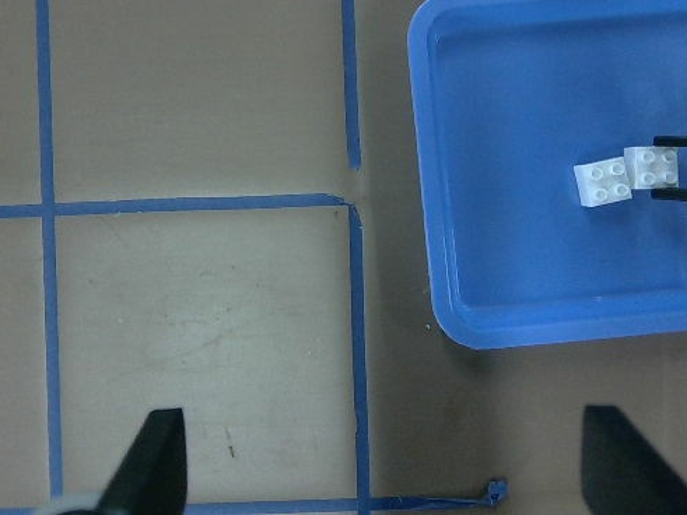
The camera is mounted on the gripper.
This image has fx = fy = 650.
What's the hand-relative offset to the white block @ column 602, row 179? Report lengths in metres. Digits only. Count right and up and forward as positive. (0.185, 0.022, 0.333)
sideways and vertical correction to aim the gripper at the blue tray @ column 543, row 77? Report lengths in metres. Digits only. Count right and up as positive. (0.147, 0.099)
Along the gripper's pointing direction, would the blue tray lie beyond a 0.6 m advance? no
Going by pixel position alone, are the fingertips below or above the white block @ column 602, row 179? below
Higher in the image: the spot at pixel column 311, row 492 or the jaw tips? the jaw tips
